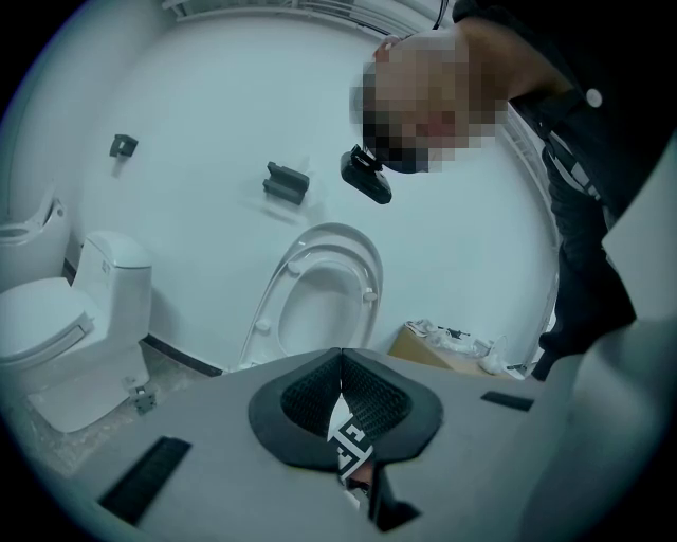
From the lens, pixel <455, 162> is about 76 centimetres away.
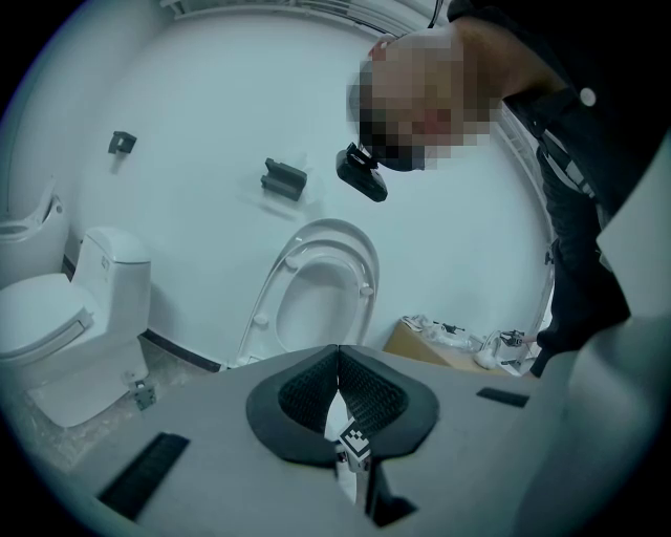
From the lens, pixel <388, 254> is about 77 centimetres away.
